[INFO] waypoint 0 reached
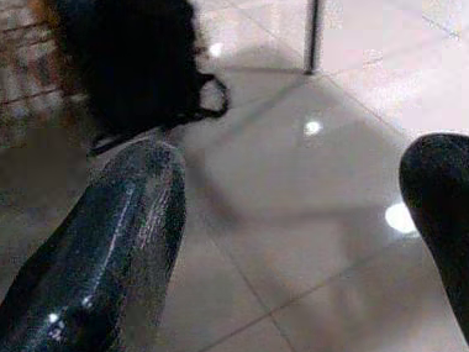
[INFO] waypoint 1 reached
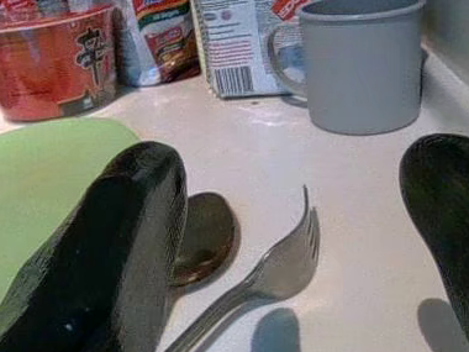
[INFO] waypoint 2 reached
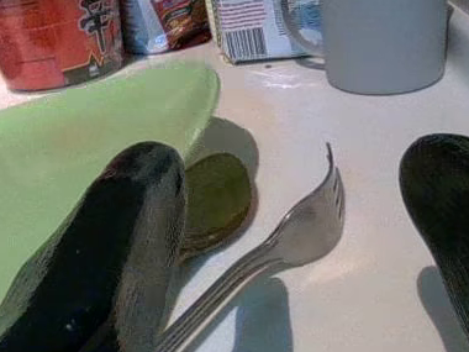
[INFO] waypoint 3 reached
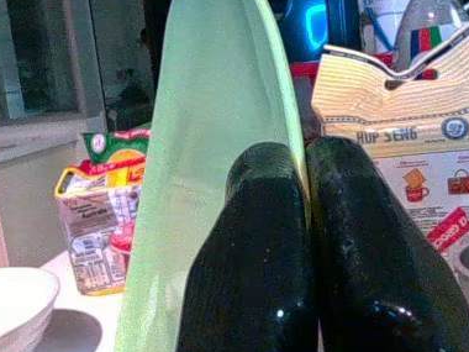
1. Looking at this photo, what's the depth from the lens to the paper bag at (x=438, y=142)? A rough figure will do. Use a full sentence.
Along the camera's viewing axis, the paper bag at (x=438, y=142) is 0.35 metres out.
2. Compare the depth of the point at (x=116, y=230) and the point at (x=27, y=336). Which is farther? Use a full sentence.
Depth comparison of the point at (x=116, y=230) and the point at (x=27, y=336): the farther is the point at (x=116, y=230).
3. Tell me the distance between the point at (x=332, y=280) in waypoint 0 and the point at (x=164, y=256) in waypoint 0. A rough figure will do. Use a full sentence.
The estimated distance from the point at (x=164, y=256) in waypoint 0 to the point at (x=332, y=280) in waypoint 0 is 0.83 metres.
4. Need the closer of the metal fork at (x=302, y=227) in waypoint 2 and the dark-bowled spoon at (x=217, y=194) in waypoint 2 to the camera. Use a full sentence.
Of the metal fork at (x=302, y=227) in waypoint 2 and the dark-bowled spoon at (x=217, y=194) in waypoint 2, the one in front from the camera's view is the metal fork.
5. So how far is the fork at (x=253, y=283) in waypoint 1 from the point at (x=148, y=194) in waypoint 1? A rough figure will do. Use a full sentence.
Between the fork at (x=253, y=283) in waypoint 1 and the point at (x=148, y=194) in waypoint 1, the distance is 0.12 metres.
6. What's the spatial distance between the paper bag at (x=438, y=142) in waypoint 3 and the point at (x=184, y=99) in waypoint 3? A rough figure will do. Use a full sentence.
A straight line from the paper bag at (x=438, y=142) in waypoint 3 to the point at (x=184, y=99) in waypoint 3 would be 0.22 metres long.
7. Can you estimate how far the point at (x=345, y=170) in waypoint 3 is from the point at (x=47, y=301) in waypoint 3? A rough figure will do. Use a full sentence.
In the real scene, the point at (x=47, y=301) in waypoint 3 and the point at (x=345, y=170) in waypoint 3 are separated by 0.37 metres, point to point.
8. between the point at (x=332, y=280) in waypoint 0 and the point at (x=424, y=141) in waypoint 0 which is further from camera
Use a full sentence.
Between the point at (x=332, y=280) in waypoint 0 and the point at (x=424, y=141) in waypoint 0, the object deeper in the scene is the point at (x=332, y=280) in waypoint 0.
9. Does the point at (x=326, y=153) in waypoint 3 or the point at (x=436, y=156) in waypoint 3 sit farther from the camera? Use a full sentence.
From the camera's viewpoint, the farther of the point at (x=326, y=153) in waypoint 3 and the point at (x=436, y=156) in waypoint 3 is the point at (x=436, y=156) in waypoint 3.
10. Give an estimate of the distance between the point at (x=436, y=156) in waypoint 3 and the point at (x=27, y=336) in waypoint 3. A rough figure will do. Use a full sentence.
The real-world distance between the point at (x=436, y=156) in waypoint 3 and the point at (x=27, y=336) in waypoint 3 is approximately 0.32 metres.
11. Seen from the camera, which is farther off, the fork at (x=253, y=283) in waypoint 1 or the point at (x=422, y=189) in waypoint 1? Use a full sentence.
Of the two, the fork at (x=253, y=283) in waypoint 1 and the point at (x=422, y=189) in waypoint 1, the farther is the fork at (x=253, y=283) in waypoint 1.
